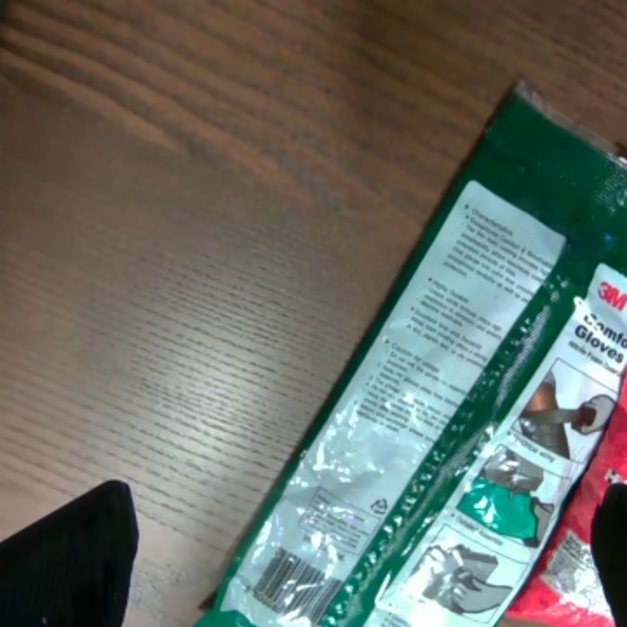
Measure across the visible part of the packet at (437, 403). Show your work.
Physical size: about 11.9 cm
Edges: (357, 352), (568, 486)
Size in pixels = sqrt((568 - 357)^2 + (486 - 352)^2) = 250 px
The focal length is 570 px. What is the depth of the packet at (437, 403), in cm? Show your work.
Depth = focal length * physical size / size in pixels = 570 * 11.9 / 250 = 27.1 cm
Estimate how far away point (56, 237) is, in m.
0.251
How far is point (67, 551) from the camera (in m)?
0.076
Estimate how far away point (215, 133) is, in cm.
24.4
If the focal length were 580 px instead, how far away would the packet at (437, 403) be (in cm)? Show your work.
Depth = focal length * physical size / size in pixels = 580 * 11.9 / 250 = 27.6 cm
